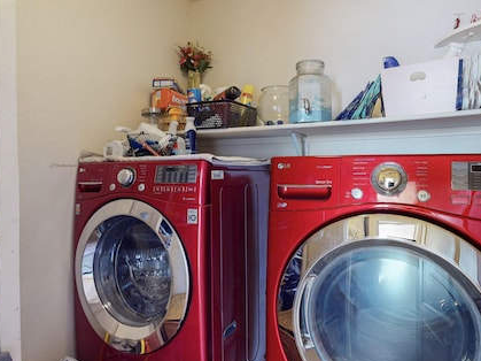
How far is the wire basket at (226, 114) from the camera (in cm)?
182.9
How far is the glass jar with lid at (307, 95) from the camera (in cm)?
168.9
